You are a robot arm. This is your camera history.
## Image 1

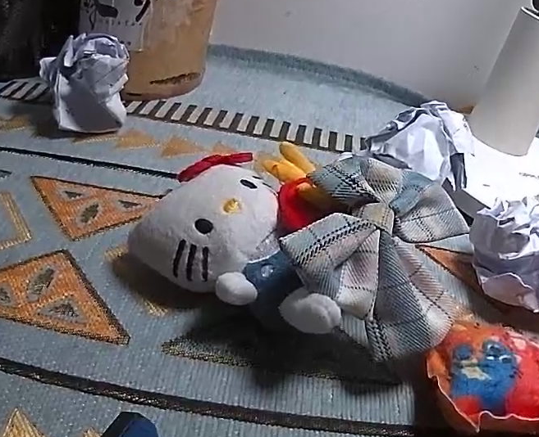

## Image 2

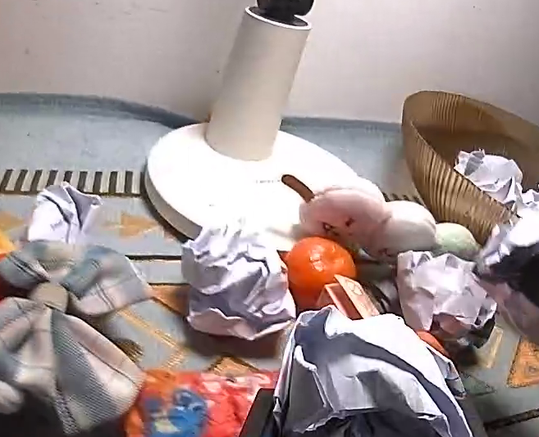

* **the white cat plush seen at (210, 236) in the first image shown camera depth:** 18 centimetres.
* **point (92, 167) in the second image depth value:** 33 centimetres.
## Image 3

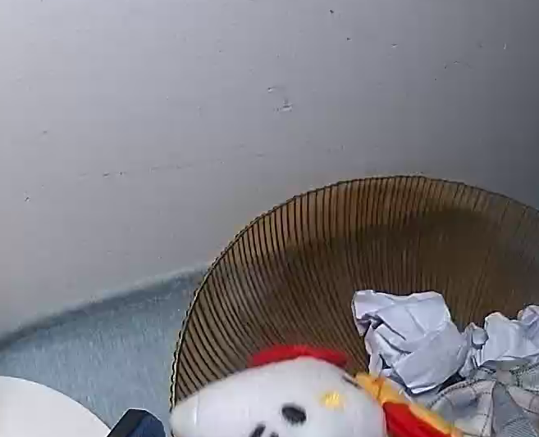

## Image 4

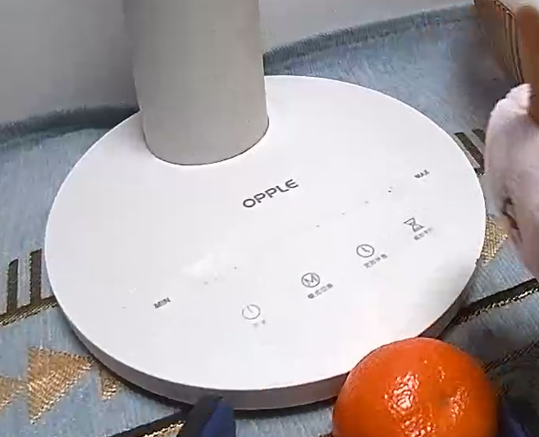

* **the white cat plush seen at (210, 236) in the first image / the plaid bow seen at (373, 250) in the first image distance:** 6 centimetres.
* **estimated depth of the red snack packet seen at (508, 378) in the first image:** 15 centimetres.
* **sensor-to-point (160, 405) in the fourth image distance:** 14 centimetres.
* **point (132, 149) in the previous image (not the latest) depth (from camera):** 20 centimetres.
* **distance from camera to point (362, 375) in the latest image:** 11 centimetres.
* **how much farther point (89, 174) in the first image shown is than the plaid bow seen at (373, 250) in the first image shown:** 8 centimetres.
